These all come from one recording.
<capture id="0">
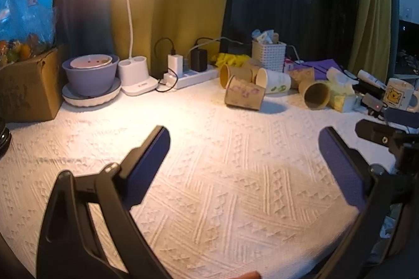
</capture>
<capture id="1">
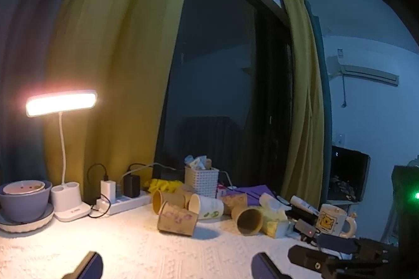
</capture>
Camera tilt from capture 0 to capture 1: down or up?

up

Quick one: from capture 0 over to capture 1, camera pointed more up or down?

up

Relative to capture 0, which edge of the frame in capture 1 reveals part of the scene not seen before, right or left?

right

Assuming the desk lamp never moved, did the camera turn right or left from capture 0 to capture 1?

right

